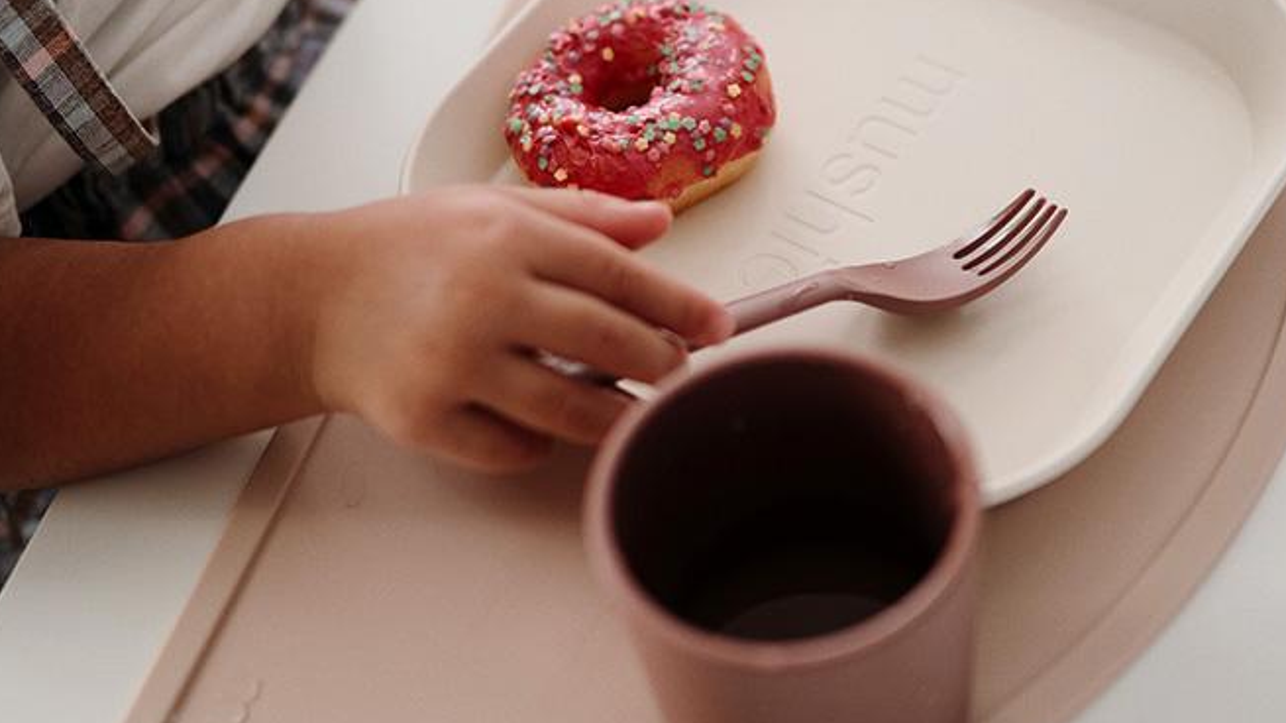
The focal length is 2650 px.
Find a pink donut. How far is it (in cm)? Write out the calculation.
Position in the image: (643, 103)
Edge pixels: (503, 122), (772, 85)
Span in pixels = √((772 − 503)² + (122 − 85)²) = 272 px
True span ≈ 7.1 cm
Depth = focal length × true span / span in pixels = 2650 × 7.1 / 272 = 69.2 cm
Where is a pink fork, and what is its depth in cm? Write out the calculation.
Position in the image: (919, 272)
Edge pixels: (739, 323), (1065, 221)
Span in pixels = √((1065 − 739)² + (323 − 221)²) = 342 px
True span ≈ 8.4 cm
Depth = focal length × true span / span in pixels = 2650 × 8.4 / 342 = 65.1 cm
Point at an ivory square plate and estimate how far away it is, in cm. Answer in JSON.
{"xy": [955, 109], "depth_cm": 70.9}
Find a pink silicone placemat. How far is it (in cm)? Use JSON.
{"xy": [478, 613], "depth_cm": 62.6}
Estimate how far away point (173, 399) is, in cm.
65.7
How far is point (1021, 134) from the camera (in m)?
0.701
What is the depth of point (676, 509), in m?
0.566
